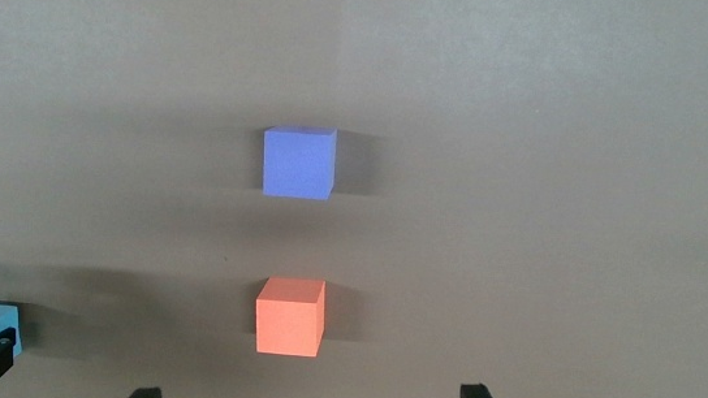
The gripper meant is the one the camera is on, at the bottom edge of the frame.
remaining stroke from fingertips to the blue block at x=299, y=154 ... 30 centimeters
sideways move to the blue block at x=299, y=154 ... 3 centimeters left
the blue block at x=299, y=154 above/below tool axis (wrist cam) ... 8 centimeters up
lateral gap from the fingertips to the orange block at x=288, y=303 ... 4 centimeters left
distance from camera to the orange block at x=288, y=303 ... 50 centimeters
